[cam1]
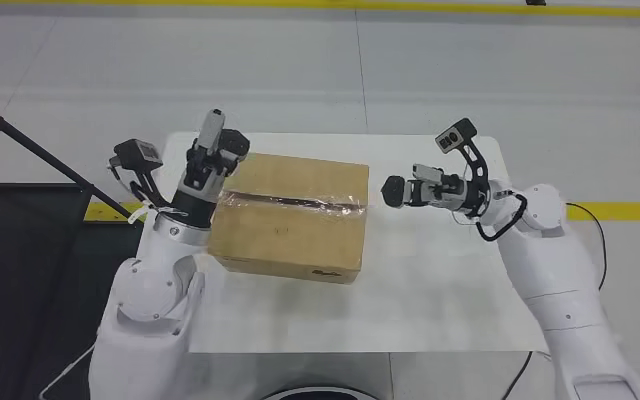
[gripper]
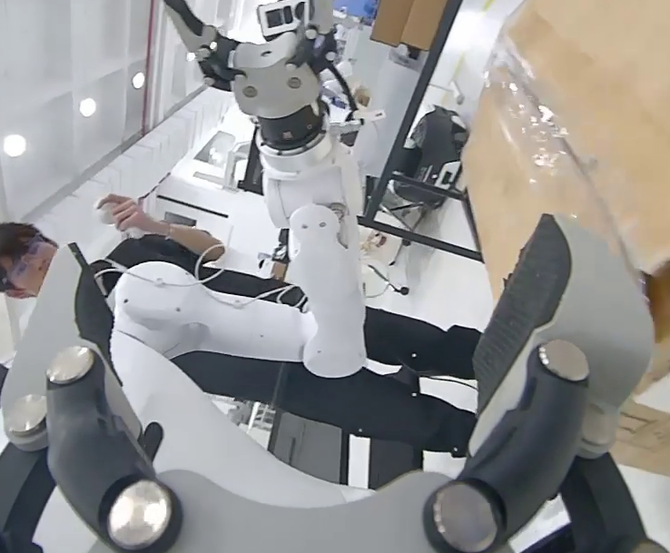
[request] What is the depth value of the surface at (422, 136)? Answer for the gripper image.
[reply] 2.052 meters
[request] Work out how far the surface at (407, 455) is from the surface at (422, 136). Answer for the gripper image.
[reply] 1.432 meters
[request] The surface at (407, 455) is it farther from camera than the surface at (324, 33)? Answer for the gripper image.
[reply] yes
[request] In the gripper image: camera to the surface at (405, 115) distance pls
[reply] 0.924 meters
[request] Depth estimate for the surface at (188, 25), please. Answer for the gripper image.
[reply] 0.304 meters
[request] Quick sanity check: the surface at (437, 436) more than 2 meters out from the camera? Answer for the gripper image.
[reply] no
